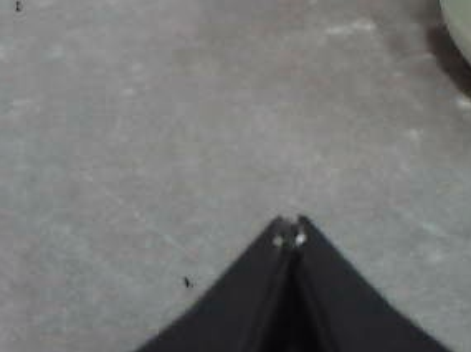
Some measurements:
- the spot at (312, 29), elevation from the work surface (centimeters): 0.0
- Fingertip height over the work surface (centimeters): 11.5
